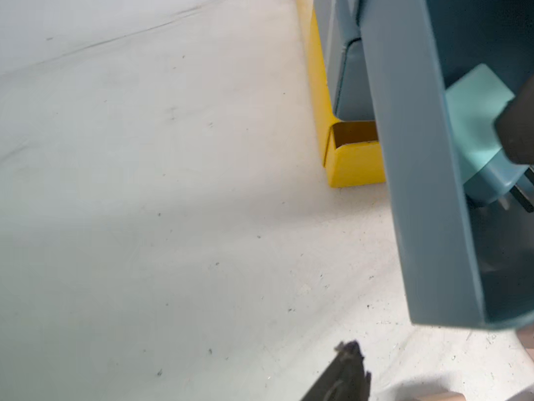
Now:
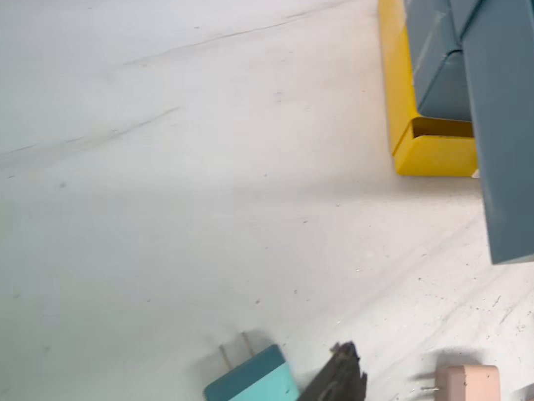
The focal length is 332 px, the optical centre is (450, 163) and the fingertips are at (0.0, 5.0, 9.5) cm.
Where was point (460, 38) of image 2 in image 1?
[357, 23]
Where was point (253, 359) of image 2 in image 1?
out of view
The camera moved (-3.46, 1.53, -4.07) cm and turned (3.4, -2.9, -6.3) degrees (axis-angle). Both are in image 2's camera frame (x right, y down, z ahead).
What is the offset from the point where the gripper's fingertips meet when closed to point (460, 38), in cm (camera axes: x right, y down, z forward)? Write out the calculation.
In image 1: (357, 23)
Lens distortion: small
With the camera's turn undone = (357, 23) rotated by (-3.4, 2.9, 6.3) degrees = (391, 39)
Disparity in x = 391 - 460 = -69 px
Pixels from centre = 391 - 450 = -59 px
Depth = (focal length · move right - pixels from centre · move ahead) / disparity = (332 · (-3.46) - (-59) · (-4.07)) / (-69) = (-1148.72 - 240.13) / (-69) = -1388.85 / (-69) = 20.1 cm
Right of the camera ≈ 0.6 cm
Down from the camera ≈ -7.1 cm
From the fingertips = (right, down, depth) - fingertips = (0.6, -7.1, 20.1) - (0.0, 5.0, 9.5) = (0.6, -12.1, 10.6) cm
If I closed now, would that point be between the fingertips? no
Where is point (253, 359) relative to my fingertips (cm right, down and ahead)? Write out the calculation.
In image 1: out of view, so can't triangulate
Estimated depth ≈ 20.0 cm
Right of the camera ≈ -11.9 cm
Down from the camera ≈ 11.1 cm
From the fingertips = (right, down, depth) - fingertips = (-11.9, 11.1, 20.0) - (0.0, 5.0, 9.5) = (-11.9, 6.1, 10.5) cm
If I closed now, would that point be between the fingertips? no
